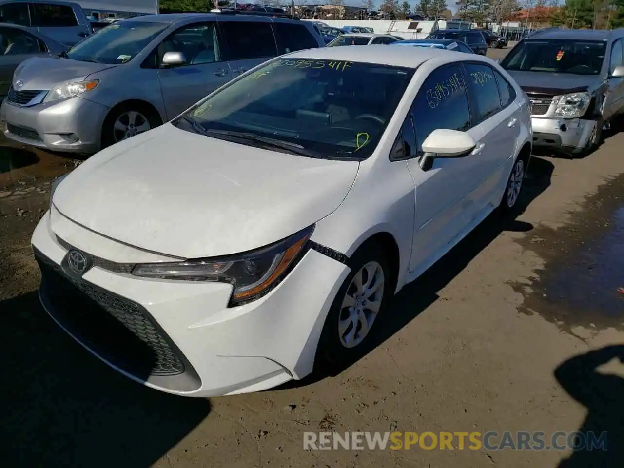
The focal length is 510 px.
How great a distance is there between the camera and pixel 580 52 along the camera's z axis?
26.4ft

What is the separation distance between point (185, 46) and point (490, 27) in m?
59.7

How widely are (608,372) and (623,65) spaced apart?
7545 mm

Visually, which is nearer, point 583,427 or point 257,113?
point 583,427

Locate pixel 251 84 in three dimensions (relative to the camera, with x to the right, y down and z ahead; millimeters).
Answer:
(-442, -1100, 3746)

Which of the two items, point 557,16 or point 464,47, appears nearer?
point 464,47

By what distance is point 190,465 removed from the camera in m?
2.28

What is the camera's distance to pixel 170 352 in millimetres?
2285

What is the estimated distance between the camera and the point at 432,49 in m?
3.90

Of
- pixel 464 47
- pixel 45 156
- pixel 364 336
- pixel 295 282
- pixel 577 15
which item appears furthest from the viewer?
pixel 577 15

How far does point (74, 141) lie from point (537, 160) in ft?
20.7

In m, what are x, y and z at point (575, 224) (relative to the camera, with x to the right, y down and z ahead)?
(2.67, -0.09, 5.18)

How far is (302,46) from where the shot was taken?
25.9 feet

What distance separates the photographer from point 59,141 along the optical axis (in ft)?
18.6

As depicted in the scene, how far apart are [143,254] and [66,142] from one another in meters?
4.12

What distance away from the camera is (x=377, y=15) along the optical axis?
65938 millimetres

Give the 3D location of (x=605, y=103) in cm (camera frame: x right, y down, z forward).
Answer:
(443, -197, 770)

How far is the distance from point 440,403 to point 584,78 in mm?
6547

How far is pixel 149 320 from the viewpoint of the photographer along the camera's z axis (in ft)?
7.20

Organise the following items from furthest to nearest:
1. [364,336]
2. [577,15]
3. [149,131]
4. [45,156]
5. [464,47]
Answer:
[577,15] > [464,47] > [45,156] > [149,131] > [364,336]

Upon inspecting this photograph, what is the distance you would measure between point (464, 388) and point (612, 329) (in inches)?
51.8

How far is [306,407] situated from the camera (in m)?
2.63

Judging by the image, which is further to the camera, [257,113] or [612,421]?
[257,113]
